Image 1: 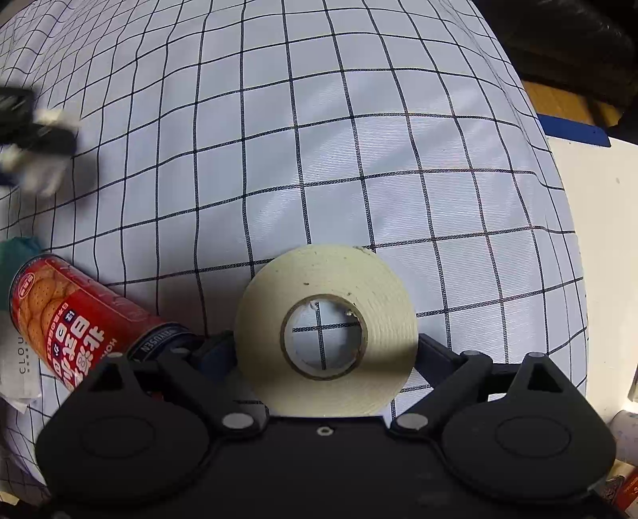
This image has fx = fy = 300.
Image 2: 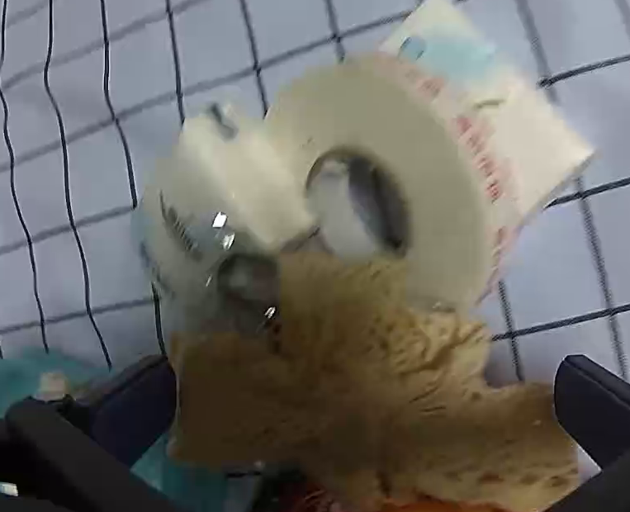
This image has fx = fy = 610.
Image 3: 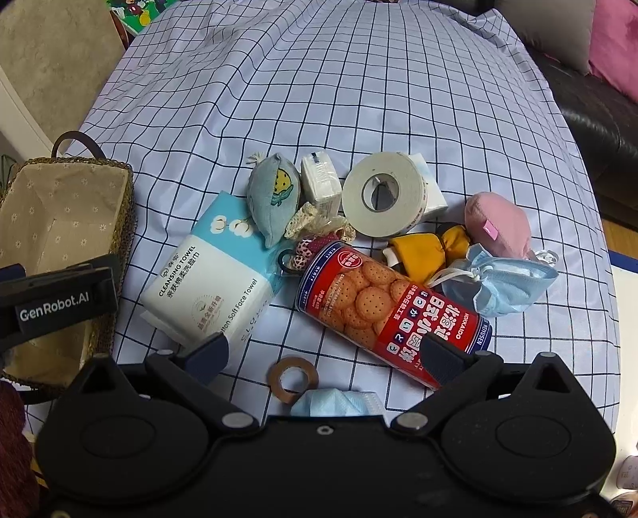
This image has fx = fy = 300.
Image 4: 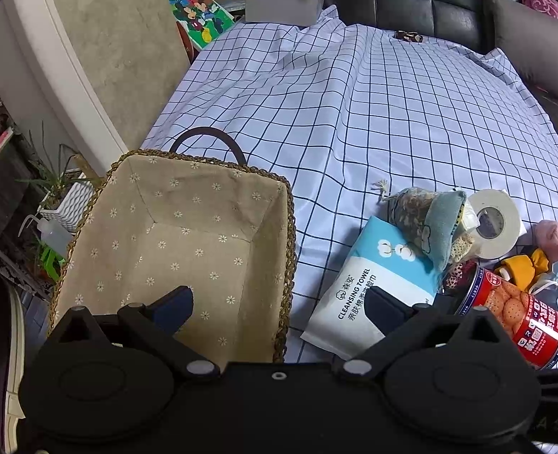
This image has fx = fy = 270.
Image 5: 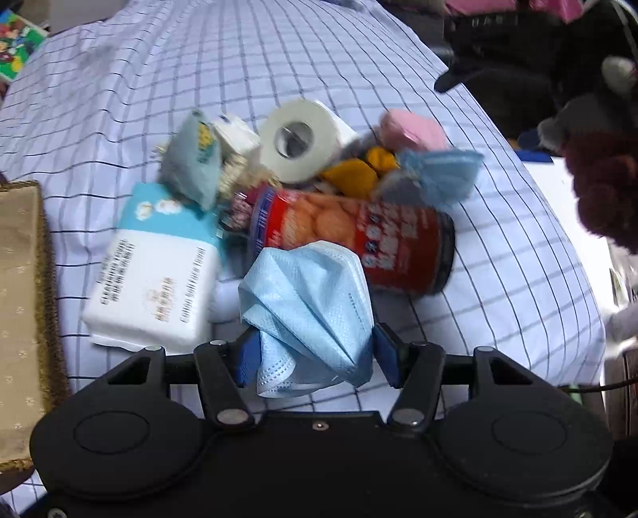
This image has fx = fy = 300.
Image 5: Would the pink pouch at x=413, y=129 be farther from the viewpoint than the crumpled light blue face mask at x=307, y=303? Yes
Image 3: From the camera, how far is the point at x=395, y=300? ~0.220 meters
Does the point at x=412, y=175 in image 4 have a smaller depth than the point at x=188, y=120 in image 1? No
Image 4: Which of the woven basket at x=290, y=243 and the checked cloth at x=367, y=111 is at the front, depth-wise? The woven basket
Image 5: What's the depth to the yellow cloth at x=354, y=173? ~0.268 meters
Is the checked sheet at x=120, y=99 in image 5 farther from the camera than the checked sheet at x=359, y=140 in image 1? Yes
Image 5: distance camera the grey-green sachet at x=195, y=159 ~0.198 meters
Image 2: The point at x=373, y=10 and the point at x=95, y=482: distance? ~0.195 meters
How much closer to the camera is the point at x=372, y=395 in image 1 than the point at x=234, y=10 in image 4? 0.626 meters
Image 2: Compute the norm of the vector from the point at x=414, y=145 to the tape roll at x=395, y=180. ~0.011 meters
